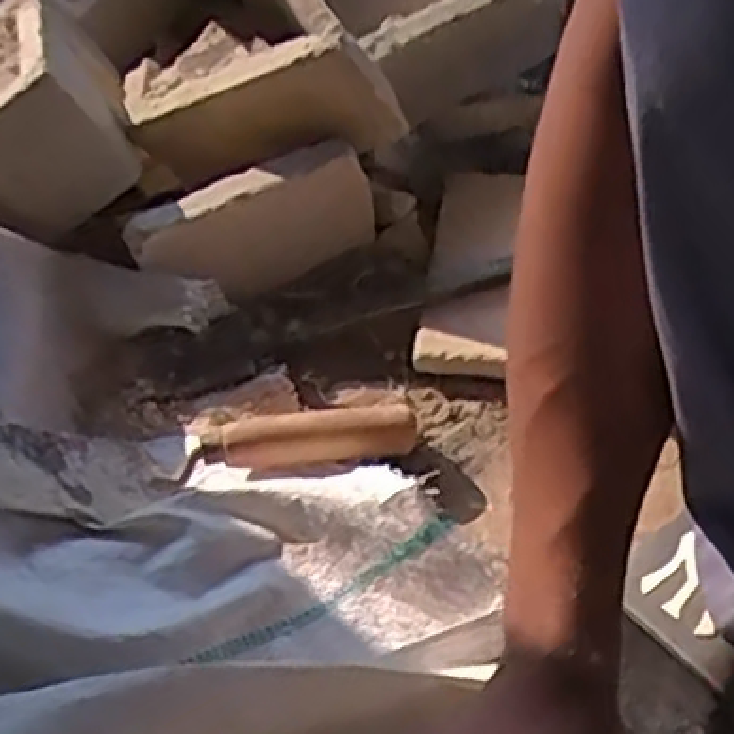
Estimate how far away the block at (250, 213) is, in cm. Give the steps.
Edge pixels: (138, 267), (366, 177)
True size ≈ 17.8 cm
Size in pixels = √((366 - 138)² + (267 - 177)²) = 245 px
Focal length ≈ 1070 px
Depth = focal length · true size / size in pixels = 1070 · 17.8 / 245 = 77.7 cm
